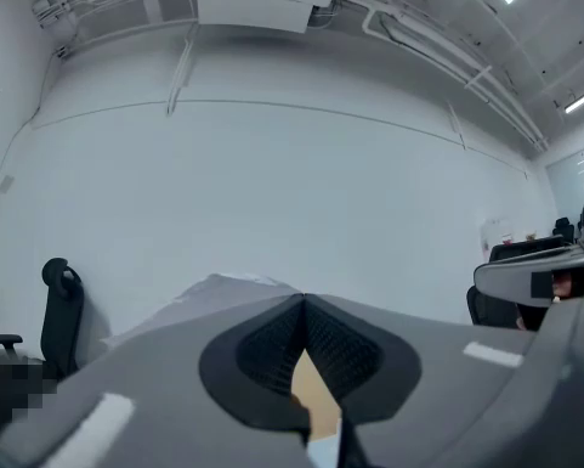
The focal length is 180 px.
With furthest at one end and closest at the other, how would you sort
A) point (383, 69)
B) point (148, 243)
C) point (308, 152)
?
point (383, 69), point (308, 152), point (148, 243)

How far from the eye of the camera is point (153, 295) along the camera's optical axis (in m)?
0.756

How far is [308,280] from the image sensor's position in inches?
35.37

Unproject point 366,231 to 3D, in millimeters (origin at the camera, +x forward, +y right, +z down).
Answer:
(986, 416, -7)

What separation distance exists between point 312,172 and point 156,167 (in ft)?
2.822

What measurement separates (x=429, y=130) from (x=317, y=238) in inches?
58.79

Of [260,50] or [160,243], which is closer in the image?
[160,243]

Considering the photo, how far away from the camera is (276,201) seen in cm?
91.5

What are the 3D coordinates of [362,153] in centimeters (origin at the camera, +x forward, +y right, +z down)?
(105.3, 45.5, -51.1)

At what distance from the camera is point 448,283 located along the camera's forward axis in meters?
1.050

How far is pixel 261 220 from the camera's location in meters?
0.891

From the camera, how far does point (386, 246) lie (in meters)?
0.997

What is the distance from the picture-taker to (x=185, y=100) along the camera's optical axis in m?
0.882

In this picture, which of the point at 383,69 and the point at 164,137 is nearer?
the point at 164,137

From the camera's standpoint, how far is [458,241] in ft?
3.696

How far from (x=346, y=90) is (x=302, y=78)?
0.362m

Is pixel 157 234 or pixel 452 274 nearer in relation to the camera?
pixel 157 234

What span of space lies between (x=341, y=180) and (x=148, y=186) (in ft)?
3.463

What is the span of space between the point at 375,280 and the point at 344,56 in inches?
76.73

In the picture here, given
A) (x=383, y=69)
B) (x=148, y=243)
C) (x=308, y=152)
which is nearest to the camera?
(x=148, y=243)

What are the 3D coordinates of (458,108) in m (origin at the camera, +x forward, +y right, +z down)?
(1.463, 2.132, -1.527)

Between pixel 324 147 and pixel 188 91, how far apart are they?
972mm

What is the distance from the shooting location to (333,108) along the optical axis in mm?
1066
